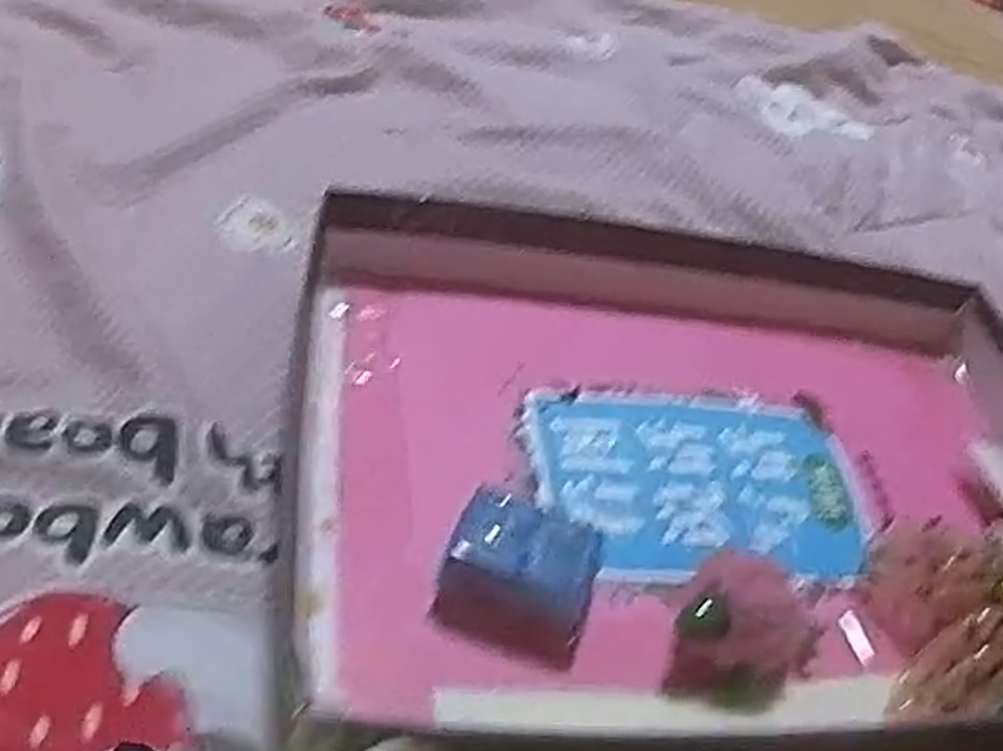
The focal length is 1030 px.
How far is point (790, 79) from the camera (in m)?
0.636
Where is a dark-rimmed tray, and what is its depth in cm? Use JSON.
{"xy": [635, 247], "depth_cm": 41.9}
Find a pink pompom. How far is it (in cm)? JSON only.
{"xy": [740, 630], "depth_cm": 29.3}
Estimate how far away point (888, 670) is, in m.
0.331
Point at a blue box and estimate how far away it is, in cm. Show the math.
Position in the image: (518, 563)
Opposite edges: (445, 547), (591, 603)
Span in the image = √((591 − 445)² + (603 − 547)²) = 156 px
True span ≈ 4.4 cm
Depth = focal length × true span ÷ span in the image = 1030 × 4.4 ÷ 156 = 29.1 cm
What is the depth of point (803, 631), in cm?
30.3
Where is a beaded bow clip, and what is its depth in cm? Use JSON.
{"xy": [992, 616], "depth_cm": 32.6}
